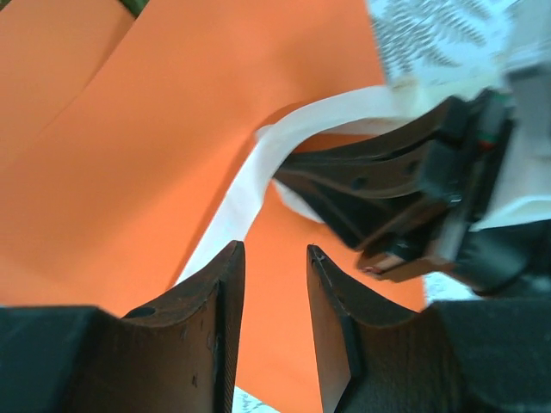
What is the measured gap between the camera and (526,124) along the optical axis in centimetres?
9.1

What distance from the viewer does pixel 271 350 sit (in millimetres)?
266

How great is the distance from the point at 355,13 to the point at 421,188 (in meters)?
0.158

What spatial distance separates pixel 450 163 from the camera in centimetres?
12.9

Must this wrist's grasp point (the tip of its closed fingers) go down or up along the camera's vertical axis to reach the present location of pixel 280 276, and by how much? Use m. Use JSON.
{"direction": "down", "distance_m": 0.033}

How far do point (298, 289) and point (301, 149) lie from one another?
0.107 meters

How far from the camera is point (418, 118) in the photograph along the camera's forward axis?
6.07 inches

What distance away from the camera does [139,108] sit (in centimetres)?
19.7

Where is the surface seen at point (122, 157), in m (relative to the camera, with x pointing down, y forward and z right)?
(-0.030, 0.200, -0.089)

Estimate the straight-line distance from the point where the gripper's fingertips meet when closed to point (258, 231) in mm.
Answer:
93

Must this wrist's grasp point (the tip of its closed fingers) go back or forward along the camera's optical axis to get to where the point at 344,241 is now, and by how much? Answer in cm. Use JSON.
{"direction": "forward", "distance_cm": 6.0}

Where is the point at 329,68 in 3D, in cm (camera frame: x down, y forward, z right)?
(-9.4, 22.7, 3.9)

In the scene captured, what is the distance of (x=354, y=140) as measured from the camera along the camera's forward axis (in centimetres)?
23.2

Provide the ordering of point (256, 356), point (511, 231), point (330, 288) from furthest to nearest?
1. point (256, 356)
2. point (511, 231)
3. point (330, 288)

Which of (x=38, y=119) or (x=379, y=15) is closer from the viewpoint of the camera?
(x=38, y=119)

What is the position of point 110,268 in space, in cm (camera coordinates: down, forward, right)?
(3.8, 20.9, -10.1)

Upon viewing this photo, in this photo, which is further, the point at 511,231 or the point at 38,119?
the point at 38,119

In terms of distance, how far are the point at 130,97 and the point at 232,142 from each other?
0.065 meters

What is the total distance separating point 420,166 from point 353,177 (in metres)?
0.043

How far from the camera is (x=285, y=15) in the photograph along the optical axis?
0.678ft

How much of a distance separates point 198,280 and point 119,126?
0.447 feet

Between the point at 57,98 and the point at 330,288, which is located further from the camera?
the point at 57,98

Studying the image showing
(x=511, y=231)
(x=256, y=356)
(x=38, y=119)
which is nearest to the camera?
(x=511, y=231)

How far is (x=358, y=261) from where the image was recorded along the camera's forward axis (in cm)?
20.4

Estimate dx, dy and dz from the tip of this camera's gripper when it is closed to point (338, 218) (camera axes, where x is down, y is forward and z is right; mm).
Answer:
(-12, 59, 40)

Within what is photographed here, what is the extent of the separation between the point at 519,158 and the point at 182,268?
19.0 centimetres

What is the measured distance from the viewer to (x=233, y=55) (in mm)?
203
